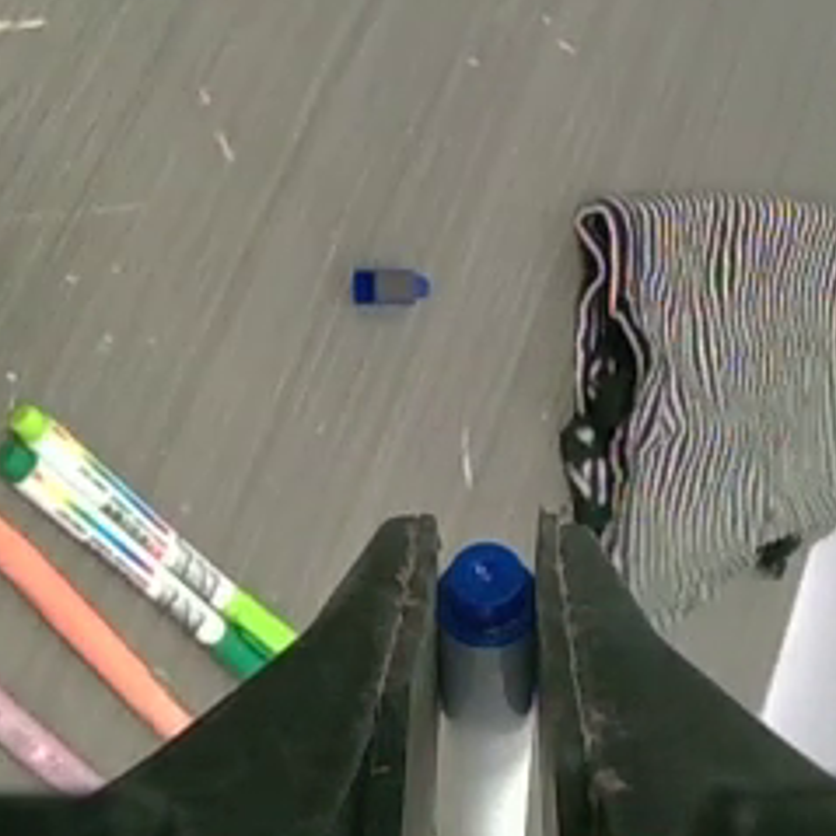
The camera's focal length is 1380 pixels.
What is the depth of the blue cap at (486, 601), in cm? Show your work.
Real size ≈ 1.0 cm
Opposite edges: (486, 543), (486, 645)
Apparent size = 645 - 543 = 102 px
Depth = focal length · real size / apparent size = 1380 · 1.0 / 102 = 13.5 cm
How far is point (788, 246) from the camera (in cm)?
76.2
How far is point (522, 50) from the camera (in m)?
0.576
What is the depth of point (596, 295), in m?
0.613
